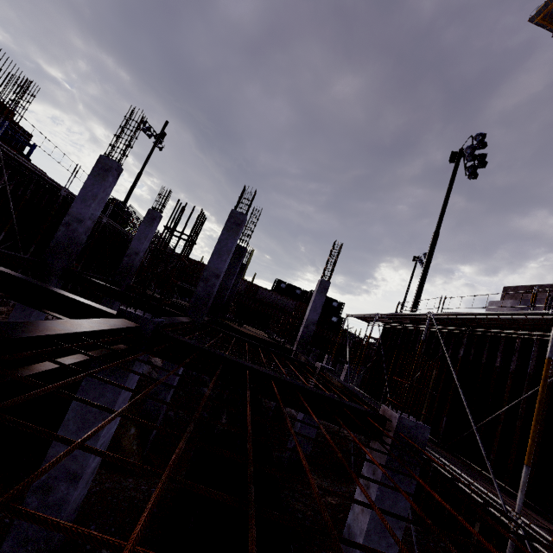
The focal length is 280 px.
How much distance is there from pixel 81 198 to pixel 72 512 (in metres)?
8.99

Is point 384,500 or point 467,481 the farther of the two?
point 467,481

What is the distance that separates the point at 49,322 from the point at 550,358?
819 cm

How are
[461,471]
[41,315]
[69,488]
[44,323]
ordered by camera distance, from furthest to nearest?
[41,315]
[461,471]
[69,488]
[44,323]

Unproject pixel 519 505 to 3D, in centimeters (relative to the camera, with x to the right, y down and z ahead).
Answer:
(440, 413, 500)

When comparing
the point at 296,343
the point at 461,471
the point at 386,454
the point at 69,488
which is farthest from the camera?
the point at 296,343

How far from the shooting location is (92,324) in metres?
3.30

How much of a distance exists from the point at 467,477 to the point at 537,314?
3.95 m

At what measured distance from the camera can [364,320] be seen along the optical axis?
17.2 metres

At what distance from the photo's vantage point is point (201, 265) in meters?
41.6

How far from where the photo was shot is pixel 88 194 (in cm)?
959

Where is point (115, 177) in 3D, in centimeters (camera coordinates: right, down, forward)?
(-592, -364, 1016)

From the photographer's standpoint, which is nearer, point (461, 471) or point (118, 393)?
point (118, 393)

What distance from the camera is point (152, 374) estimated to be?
14656mm

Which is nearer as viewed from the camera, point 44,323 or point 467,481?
point 44,323

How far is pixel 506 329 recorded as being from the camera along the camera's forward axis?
27.6 feet

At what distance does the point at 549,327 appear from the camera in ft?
22.0

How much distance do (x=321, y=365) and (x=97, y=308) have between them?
7.29 meters

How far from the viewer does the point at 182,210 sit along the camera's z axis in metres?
4.87

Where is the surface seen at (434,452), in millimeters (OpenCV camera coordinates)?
(4117, 4591, 7219)

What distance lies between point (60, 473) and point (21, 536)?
2.93 ft

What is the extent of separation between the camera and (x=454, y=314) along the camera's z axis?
28.7ft

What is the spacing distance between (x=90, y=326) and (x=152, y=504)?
2633mm
